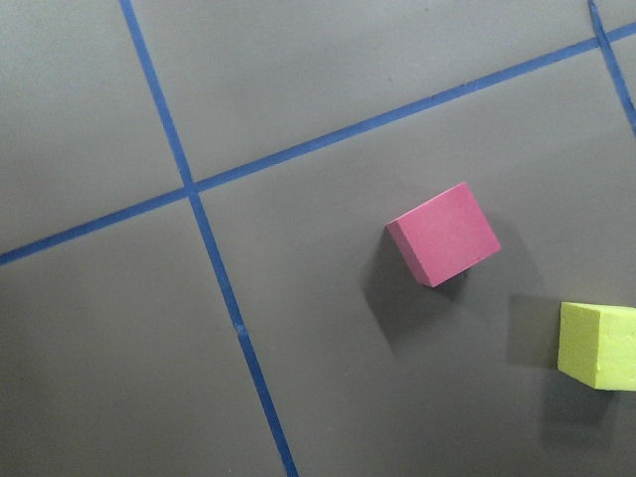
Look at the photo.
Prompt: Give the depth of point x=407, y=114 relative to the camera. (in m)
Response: 0.423 m, roughly.

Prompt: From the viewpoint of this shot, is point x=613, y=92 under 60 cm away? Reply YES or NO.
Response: YES

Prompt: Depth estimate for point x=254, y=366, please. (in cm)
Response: Estimated at 41.6 cm.

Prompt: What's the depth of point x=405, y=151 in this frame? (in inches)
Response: Roughly 16.6 in.

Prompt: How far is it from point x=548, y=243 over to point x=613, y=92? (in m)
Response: That's roughly 0.152 m.

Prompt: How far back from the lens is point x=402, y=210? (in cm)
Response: It's roughly 42.0 cm from the lens.

